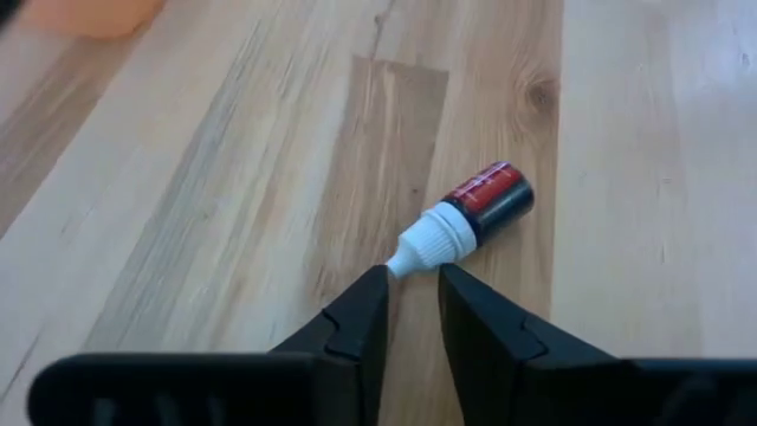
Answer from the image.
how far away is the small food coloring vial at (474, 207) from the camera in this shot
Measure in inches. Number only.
4.3
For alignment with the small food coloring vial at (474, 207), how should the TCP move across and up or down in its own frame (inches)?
0.7 to the right; 0.8 up
